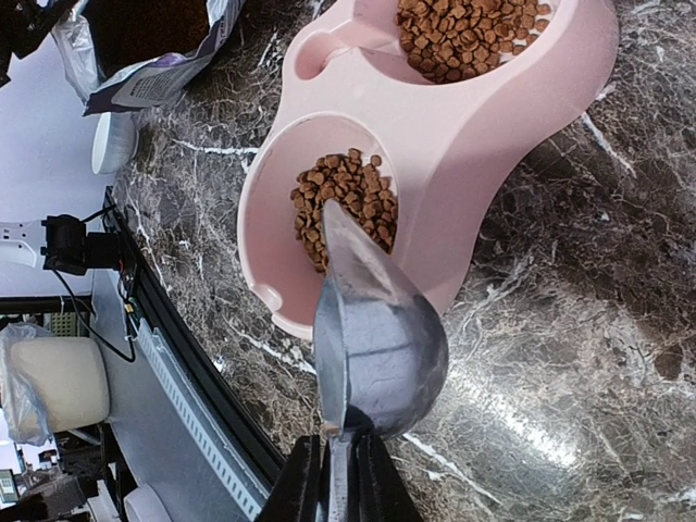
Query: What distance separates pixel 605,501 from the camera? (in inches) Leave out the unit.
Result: 5.3
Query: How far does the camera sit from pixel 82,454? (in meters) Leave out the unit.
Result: 2.626
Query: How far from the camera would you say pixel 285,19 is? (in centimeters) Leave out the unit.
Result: 30.5
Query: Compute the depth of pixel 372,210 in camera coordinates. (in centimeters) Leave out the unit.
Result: 22.8
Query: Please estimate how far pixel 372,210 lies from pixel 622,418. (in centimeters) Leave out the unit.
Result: 18.7
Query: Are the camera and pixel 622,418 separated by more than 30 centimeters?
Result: No.
